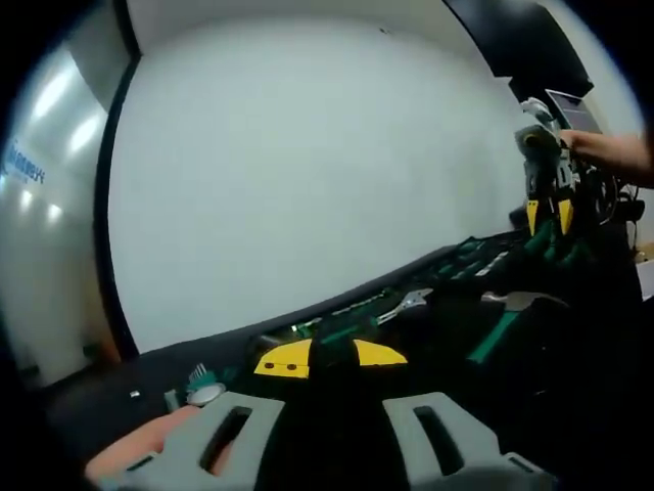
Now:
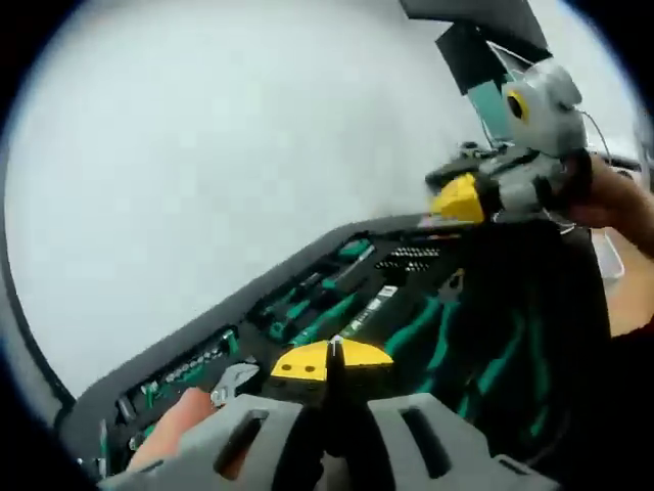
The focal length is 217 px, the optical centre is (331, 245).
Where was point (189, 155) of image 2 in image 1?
[330, 168]
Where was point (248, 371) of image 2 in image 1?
[427, 289]
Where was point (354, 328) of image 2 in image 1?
[490, 265]
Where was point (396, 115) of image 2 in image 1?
[483, 157]
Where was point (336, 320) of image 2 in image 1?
[477, 266]
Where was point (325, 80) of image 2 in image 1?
[427, 123]
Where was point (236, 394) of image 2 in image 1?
[426, 296]
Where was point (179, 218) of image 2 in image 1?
[319, 215]
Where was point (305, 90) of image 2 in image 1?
[414, 131]
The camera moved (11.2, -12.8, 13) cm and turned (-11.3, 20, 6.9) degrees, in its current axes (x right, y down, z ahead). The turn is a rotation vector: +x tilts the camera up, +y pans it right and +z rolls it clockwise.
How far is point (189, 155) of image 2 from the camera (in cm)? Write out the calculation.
Match in image 1: (330, 168)
Lens distortion: too large to triangulate
Depth by eye ≈ 45.3 cm
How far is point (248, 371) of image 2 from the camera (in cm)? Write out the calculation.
Match in image 1: (427, 289)
Lens distortion: too large to triangulate
Depth by eye ≈ 17.2 cm
